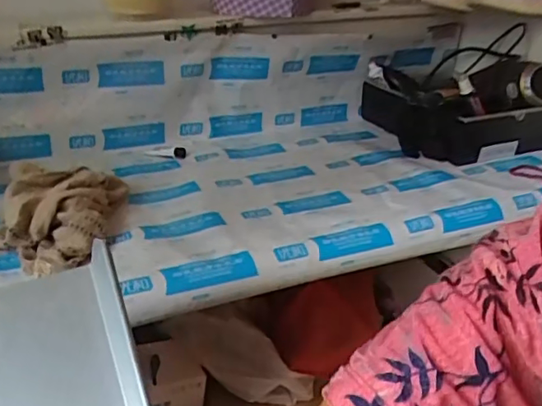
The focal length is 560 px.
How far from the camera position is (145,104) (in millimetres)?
897

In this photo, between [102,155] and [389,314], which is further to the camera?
[389,314]

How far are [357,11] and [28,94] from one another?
1.887 feet

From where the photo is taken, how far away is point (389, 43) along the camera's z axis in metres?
1.028

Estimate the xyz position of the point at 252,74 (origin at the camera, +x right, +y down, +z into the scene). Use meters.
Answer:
(-0.031, -0.219, 0.947)

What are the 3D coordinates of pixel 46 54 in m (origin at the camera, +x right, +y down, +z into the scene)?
(-0.318, -0.211, 0.787)

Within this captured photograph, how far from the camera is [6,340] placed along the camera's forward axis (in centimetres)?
40.5

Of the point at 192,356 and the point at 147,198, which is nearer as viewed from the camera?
the point at 147,198

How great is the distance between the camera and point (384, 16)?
1.006 m

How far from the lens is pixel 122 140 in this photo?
2.995ft

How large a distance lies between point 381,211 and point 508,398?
0.465 metres

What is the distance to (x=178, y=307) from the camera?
570mm

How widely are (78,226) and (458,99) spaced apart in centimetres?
57.1

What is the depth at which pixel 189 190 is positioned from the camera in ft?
2.557

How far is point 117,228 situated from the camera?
2.195ft

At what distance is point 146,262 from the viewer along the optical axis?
1.982 feet

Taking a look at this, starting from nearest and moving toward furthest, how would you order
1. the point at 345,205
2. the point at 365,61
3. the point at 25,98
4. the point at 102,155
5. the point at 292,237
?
1. the point at 292,237
2. the point at 345,205
3. the point at 25,98
4. the point at 102,155
5. the point at 365,61

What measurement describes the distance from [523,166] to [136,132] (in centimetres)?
62.0

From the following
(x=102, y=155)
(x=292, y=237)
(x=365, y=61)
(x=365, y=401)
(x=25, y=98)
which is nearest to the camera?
(x=365, y=401)

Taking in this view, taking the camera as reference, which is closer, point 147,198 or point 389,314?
point 147,198

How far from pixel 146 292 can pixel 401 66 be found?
73.5 centimetres

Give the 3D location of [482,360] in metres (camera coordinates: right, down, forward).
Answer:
(0.101, 0.075, 0.269)

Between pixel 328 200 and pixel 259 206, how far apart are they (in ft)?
0.314
